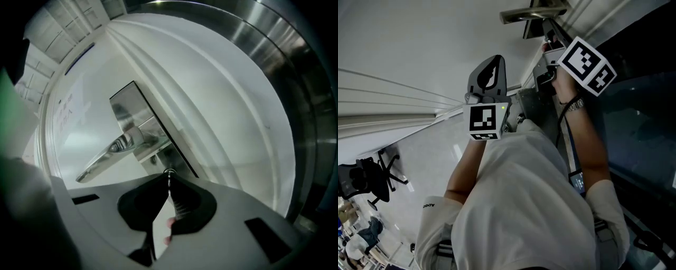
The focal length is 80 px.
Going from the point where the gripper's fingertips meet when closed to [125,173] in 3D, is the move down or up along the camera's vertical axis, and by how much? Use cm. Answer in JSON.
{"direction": "down", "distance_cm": 2.4}

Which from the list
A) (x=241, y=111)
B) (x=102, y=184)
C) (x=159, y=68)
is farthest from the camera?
(x=102, y=184)

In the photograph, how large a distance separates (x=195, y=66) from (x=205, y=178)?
0.593 ft

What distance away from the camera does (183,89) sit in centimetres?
10.3

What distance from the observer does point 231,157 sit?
9.3 cm

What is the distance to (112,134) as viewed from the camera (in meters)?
0.141

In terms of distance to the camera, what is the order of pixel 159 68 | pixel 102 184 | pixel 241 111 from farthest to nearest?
pixel 102 184, pixel 159 68, pixel 241 111

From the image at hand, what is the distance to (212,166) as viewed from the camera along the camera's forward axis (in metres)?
0.100

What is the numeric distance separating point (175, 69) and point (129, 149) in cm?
12.8

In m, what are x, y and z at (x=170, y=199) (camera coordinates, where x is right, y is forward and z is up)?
(0.001, 0.128, -0.126)

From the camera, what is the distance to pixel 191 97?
0.332 ft

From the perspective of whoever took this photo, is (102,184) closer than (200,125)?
No

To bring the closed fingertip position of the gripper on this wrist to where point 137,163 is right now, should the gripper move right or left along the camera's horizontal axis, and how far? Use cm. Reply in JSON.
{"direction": "left", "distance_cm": 5.1}

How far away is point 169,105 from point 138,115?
0.060 m

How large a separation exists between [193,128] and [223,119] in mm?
43

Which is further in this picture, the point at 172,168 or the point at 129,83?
the point at 129,83

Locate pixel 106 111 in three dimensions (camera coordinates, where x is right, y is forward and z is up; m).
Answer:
(-0.141, 0.145, 0.049)

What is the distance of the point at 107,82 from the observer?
0.150 m

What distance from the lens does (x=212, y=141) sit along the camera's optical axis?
0.323 feet

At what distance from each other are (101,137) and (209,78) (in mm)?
229

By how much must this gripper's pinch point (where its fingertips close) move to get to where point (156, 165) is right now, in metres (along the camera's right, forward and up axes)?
(-0.014, 0.018, 0.003)

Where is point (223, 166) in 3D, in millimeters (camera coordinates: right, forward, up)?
(77, 97, -46)

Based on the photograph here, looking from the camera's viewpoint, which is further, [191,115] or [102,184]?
[102,184]

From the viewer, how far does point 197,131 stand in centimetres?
10.2

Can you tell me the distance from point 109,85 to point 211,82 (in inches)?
8.55

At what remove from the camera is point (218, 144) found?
97 millimetres

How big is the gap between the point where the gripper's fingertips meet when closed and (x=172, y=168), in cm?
1.9
